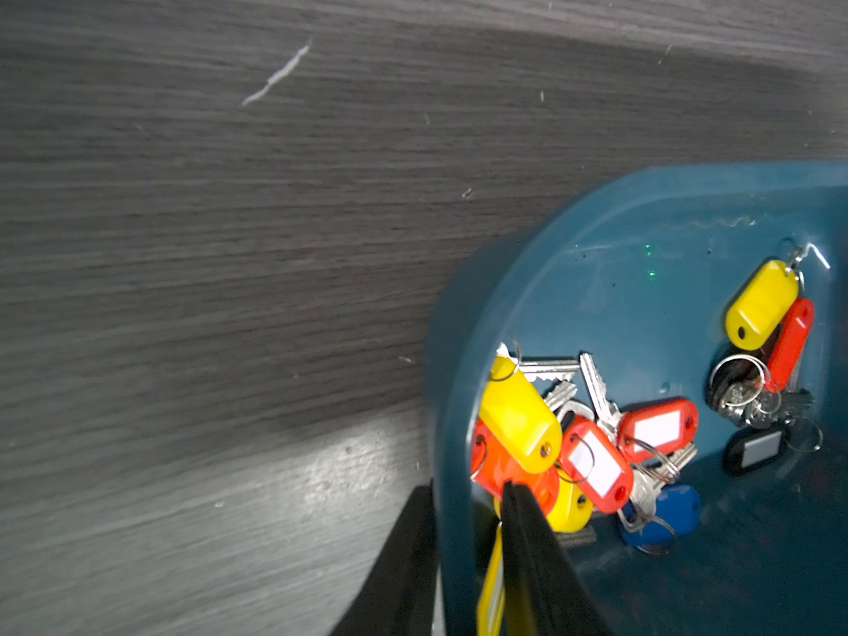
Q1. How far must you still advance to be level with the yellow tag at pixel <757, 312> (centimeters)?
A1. 7.7 cm.

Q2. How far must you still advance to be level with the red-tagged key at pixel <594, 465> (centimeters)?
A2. 3.0 cm.

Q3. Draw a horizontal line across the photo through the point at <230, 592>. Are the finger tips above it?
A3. Yes.

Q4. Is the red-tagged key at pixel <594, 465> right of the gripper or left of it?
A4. Right.

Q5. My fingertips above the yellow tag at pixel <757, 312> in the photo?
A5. No.

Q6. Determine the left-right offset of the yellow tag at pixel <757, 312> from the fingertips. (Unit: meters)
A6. Right: 0.131 m.

